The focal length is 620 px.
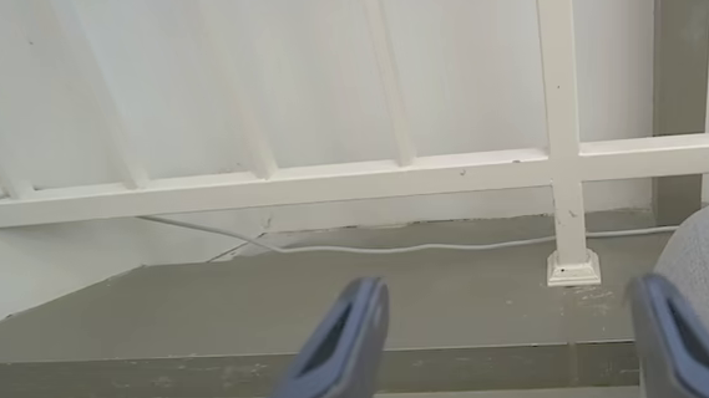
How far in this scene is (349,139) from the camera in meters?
1.055

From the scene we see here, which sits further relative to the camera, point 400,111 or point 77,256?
point 77,256

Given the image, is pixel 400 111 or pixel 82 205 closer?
pixel 400 111

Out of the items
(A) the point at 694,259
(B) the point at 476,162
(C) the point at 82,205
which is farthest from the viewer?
(C) the point at 82,205

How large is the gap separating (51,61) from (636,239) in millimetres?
888

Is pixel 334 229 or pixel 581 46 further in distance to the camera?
pixel 334 229

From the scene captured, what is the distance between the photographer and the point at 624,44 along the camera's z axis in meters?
0.849

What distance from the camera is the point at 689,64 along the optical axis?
0.787 meters

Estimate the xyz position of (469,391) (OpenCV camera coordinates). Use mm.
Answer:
(144, 243, 742)

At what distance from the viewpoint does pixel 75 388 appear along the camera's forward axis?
93.9 centimetres

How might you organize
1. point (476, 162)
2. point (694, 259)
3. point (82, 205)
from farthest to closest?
point (82, 205), point (476, 162), point (694, 259)

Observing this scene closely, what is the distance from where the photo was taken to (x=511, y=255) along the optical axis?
34.42 inches

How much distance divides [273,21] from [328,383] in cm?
96.7

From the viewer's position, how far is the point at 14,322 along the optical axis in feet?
3.487

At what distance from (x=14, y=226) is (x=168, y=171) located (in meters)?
0.248

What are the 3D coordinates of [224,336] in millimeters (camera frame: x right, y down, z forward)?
(-172, 190, 878)

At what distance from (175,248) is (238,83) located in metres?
0.436

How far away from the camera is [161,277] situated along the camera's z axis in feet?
3.576

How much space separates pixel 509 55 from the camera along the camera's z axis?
2.983 ft

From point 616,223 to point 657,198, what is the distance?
0.073 meters

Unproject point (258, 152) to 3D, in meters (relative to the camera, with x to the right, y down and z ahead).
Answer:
(-0.118, -0.059, 0.842)

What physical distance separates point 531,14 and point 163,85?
0.598 m

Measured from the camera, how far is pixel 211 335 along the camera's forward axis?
34.90 inches
